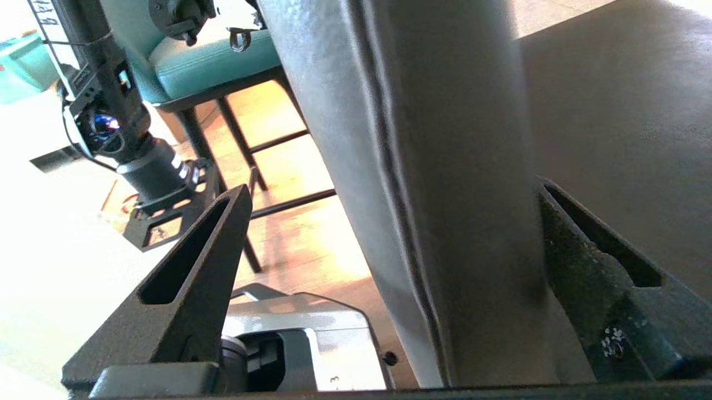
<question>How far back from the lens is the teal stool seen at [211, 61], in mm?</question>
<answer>I'd estimate 666 millimeters.</answer>
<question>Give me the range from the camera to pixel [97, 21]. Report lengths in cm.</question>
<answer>It's roughly 42.0 centimeters from the lens.</answer>
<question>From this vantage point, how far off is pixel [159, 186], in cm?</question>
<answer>Around 54.5 centimeters.</answer>
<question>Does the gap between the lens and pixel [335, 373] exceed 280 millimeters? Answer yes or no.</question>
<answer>Yes</answer>
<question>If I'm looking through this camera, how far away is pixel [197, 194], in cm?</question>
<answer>Roughly 56.9 centimeters.</answer>
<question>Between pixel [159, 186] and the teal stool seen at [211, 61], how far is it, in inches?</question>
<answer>I get 10.7 inches.</answer>
